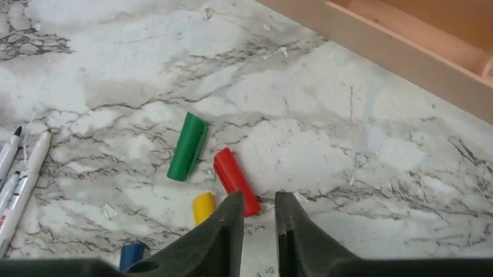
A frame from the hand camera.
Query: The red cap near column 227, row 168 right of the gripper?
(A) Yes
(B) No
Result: (B)
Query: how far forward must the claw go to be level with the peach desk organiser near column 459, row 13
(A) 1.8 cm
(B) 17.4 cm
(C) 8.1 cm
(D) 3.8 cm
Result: (C)
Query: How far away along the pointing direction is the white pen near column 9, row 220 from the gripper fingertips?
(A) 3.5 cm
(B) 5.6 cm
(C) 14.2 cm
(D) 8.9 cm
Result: (A)
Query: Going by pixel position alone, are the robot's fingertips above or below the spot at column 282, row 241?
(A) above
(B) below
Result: (A)
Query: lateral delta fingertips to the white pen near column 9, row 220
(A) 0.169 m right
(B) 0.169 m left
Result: (B)
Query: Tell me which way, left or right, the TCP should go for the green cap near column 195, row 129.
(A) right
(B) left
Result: (B)
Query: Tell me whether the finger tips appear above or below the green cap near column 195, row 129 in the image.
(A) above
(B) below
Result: (B)
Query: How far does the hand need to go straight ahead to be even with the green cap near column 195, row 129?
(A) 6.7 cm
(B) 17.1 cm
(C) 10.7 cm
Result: (A)
